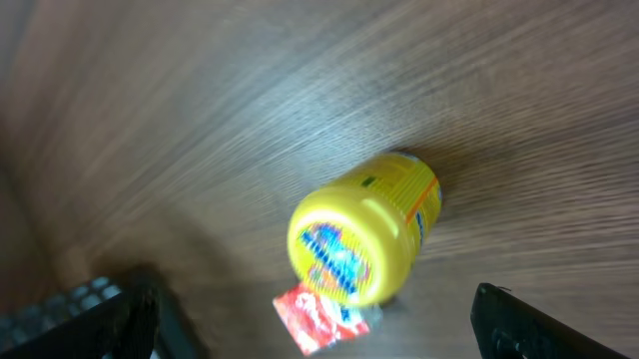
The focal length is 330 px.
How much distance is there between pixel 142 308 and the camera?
85mm

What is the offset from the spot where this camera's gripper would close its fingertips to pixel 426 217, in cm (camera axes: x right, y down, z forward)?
(5.5, -1.5, 6.7)

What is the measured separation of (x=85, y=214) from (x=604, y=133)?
584 mm

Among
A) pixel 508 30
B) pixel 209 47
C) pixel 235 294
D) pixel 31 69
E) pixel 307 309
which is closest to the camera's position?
pixel 508 30

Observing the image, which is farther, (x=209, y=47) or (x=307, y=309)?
(x=209, y=47)

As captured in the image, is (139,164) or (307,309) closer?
(307,309)

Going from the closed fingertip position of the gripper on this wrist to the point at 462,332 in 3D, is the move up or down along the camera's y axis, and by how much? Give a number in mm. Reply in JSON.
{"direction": "down", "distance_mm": 70}

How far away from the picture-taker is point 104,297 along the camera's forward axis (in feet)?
1.26

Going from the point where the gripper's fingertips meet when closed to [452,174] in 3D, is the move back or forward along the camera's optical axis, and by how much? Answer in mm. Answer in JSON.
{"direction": "forward", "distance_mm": 99}

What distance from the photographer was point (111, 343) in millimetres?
74

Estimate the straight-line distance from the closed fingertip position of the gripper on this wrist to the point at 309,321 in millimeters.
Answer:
168

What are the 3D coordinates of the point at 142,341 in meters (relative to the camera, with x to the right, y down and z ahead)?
(-0.046, 0.044, 0.086)

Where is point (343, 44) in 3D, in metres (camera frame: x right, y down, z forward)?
(0.018, -0.086, 0.206)

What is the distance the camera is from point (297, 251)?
0.484 ft

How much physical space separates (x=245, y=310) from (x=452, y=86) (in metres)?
0.29

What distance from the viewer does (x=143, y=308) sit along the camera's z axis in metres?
0.09

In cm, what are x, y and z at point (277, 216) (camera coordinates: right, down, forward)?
(-3.4, 3.3, 27.7)

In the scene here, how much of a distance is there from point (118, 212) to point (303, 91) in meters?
0.33

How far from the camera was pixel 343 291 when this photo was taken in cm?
14.0

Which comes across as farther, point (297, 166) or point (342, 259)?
point (297, 166)

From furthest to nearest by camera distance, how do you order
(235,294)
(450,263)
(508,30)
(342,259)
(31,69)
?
(31,69)
(235,294)
(450,263)
(508,30)
(342,259)

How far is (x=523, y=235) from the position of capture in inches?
7.22

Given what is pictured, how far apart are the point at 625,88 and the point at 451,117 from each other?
2.92 inches

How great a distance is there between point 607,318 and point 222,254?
29.9 centimetres

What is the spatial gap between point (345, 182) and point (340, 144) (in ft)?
0.29

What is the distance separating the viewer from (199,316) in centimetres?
38.9

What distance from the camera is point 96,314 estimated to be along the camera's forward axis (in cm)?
7.0
